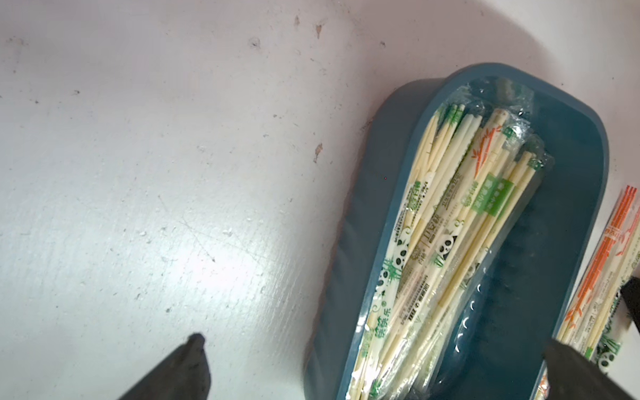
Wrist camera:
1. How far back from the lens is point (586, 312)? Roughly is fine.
360 millimetres.
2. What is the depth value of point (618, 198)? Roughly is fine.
327 millimetres.
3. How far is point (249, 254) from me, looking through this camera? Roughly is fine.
211 millimetres.
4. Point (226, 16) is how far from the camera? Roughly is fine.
168 millimetres.
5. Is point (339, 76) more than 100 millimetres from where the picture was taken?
Yes.
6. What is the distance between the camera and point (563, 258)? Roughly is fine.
231 millimetres.
